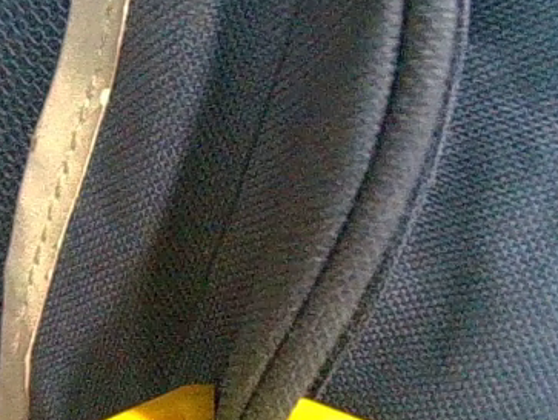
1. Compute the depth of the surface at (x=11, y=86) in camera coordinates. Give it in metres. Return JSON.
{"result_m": 0.092}
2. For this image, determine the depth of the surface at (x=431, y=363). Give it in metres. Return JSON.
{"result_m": 0.093}
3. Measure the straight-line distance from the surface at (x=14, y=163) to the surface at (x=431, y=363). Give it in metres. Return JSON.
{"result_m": 0.072}
